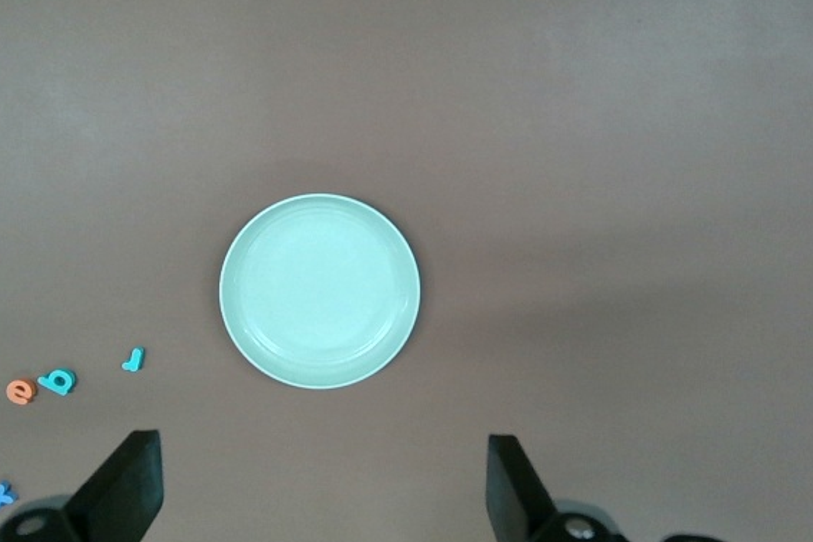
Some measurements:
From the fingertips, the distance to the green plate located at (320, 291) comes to 40.9 centimeters.
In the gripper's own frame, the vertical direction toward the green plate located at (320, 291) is down.
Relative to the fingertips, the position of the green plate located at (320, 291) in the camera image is higher.
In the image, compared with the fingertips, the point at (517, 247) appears higher.
